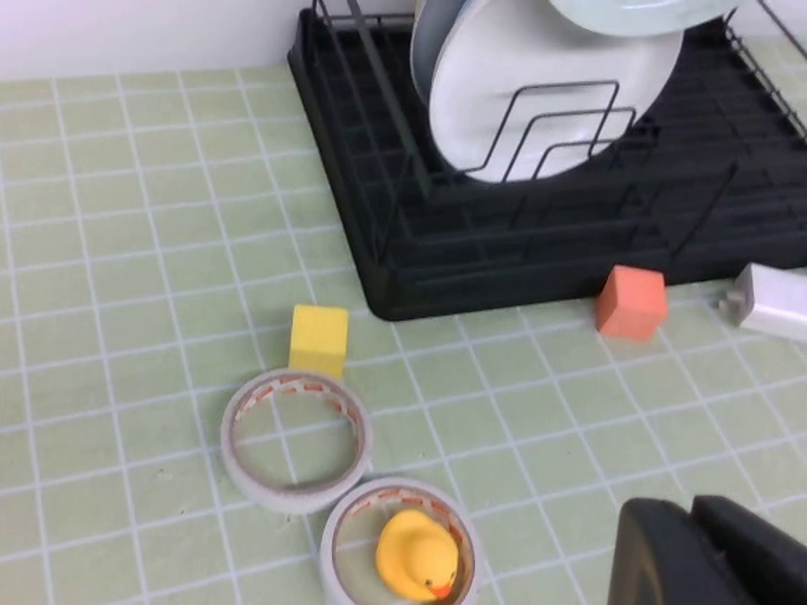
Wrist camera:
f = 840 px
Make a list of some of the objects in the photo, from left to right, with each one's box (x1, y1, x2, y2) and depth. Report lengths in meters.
white tape roll: [220, 370, 371, 514], 0.497 m
black dish rack: [289, 0, 807, 321], 0.690 m
yellow cube: [289, 304, 349, 378], 0.540 m
yellow rubber duck: [375, 510, 458, 602], 0.466 m
white plate: [411, 0, 467, 102], 0.599 m
white plate: [430, 0, 682, 182], 0.604 m
orange cube: [597, 265, 668, 342], 0.587 m

